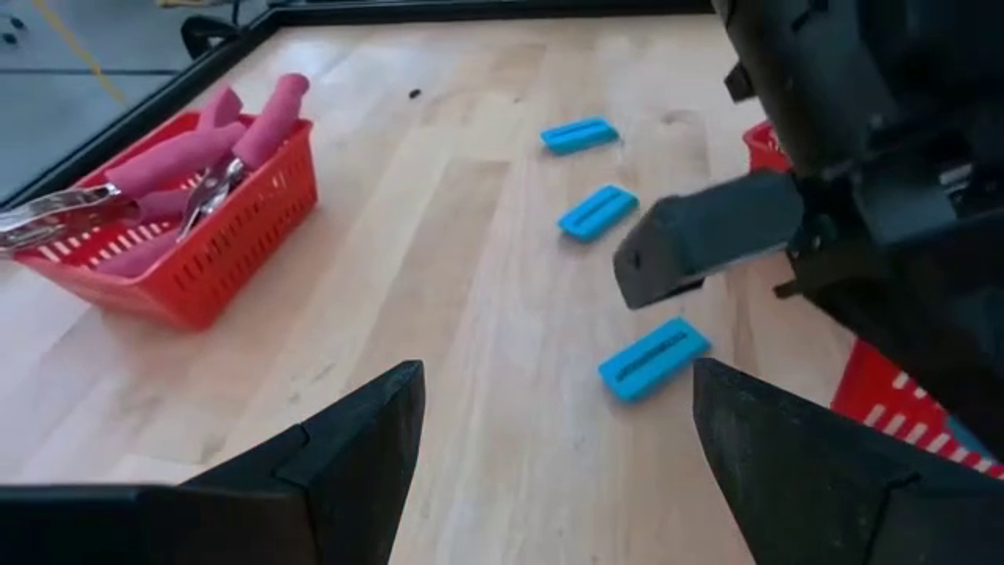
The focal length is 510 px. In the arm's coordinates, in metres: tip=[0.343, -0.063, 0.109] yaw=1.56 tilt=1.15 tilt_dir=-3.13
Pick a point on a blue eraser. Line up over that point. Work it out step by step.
Blue eraser: pixel (653, 360)
Spot straight below the gripper: (551, 558)
Offset right in the picture ≈ 0.050 m
Offset up in the picture ≈ 0.079 m
Picture right, in the arm's axes = (cos(yaw), sin(yaw)) = (cos(1.56), sin(1.56)) = (0.011, 1.000)
Picture up, in the arm's axes = (-sin(yaw), cos(yaw)) = (-1.000, 0.011)
Move = offset right × picture right + offset up × picture up = 0.050 × (0.011, 1.000) + 0.079 × (-1.000, 0.011) = (-0.078, 0.051) m
Target = tip + move = (0.343, -0.063) + (-0.078, 0.051) = (0.265, -0.012) m
Distance to move = √((-0.078)² + 0.051²) = 0.093 m
Lined up to begin with (within 0.02 m)? 0.093 ≥ 0.02, so no
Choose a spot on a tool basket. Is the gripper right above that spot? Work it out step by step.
Tool basket: pixel (179, 295)
Spot straight below the gripper: (551, 558)
Offset right in the picture ≈ -0.187 m
Offset up in the picture ≈ 0.121 m
Picture right, in the arm's axes = (cos(yaw), sin(yaw)) = (cos(1.56), sin(1.56)) = (0.011, 1.000)
Picture up, in the arm's axes = (-sin(yaw), cos(yaw)) = (-1.000, 0.011)
Move = offset right × picture right + offset up × picture up = -0.187 × (0.011, 1.000) + 0.121 × (-1.000, 0.011) = (-0.123, -0.186) m
Target = tip + move = (0.343, -0.063) + (-0.123, -0.186) = (0.220, -0.249) m
Distance to move = √((-0.123)² + (-0.186)²) = 0.223 m
Lined up (within 0.02 m)? 0.223 ≥ 0.02, so no
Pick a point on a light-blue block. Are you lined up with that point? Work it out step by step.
Light-blue block: pixel (590, 132)
Spot straight below the gripper: (551, 558)
Offset right in the picture ≈ 0.045 m
Offset up in the picture ≈ 0.280 m
Picture right, in the arm's axes = (cos(yaw), sin(yaw)) = (cos(1.56), sin(1.56)) = (0.011, 1.000)
Picture up, in the arm's axes = (-sin(yaw), cos(yaw)) = (-1.000, 0.011)
Move = offset right × picture right + offset up × picture up = 0.045 × (0.011, 1.000) + 0.280 × (-1.000, 0.011) = (-0.280, 0.048) m
Target = tip + move = (0.343, -0.063) + (-0.280, 0.048) = (0.063, -0.015) m
Distance to move = √((-0.280)² + 0.048²) = 0.284 m
Lined up (within 0.02 m)? 0.284 ≥ 0.02, so no
